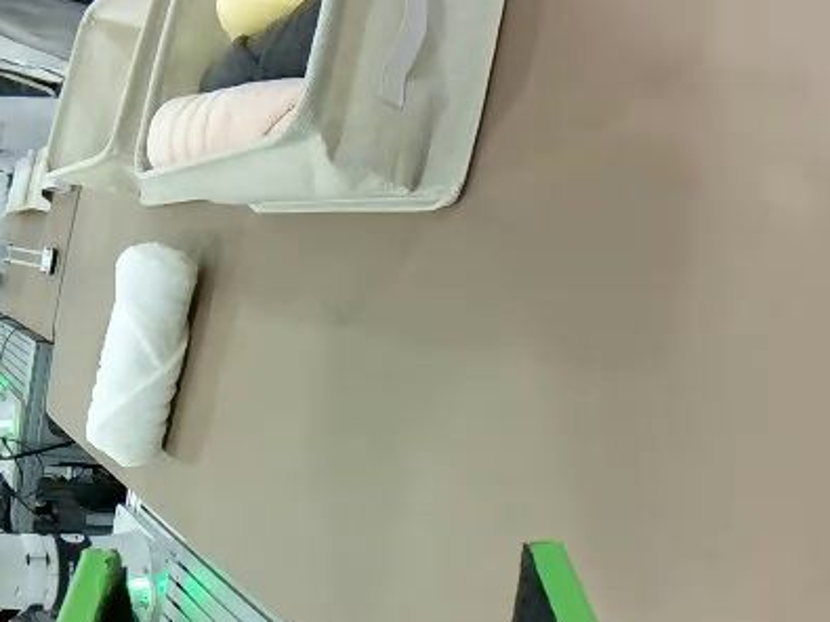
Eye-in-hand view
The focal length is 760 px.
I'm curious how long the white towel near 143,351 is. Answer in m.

Best guess, 0.220 m.

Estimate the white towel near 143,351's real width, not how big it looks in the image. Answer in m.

Around 0.084 m, I'd say.

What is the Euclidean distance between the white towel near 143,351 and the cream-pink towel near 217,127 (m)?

I'd say 0.274 m.

